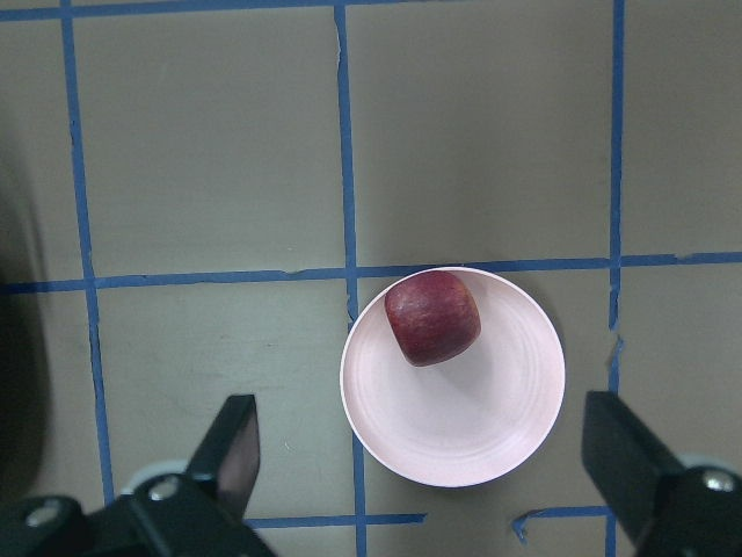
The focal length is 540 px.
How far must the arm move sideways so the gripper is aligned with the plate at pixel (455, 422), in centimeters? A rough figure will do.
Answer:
For the plate at pixel (455, 422): 5 cm to the right.
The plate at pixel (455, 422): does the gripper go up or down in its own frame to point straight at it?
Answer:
To aim directly at the plate at pixel (455, 422), the end effector must shift, in its own frame, down.
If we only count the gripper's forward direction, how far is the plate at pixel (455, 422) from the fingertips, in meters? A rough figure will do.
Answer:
0.32 m more.
